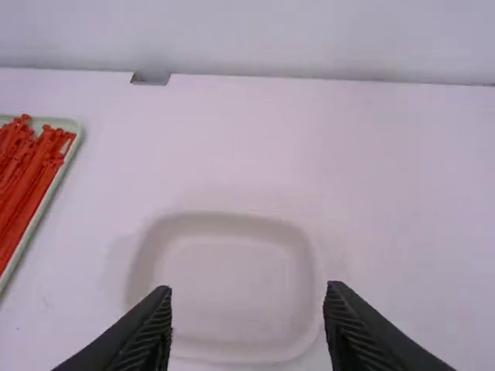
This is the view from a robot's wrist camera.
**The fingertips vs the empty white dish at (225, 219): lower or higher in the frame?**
lower

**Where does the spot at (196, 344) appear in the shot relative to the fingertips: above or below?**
below

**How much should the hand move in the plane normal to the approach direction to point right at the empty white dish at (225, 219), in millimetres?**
27 millimetres left, then 105 millimetres down

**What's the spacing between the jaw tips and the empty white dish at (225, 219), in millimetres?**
245 millimetres

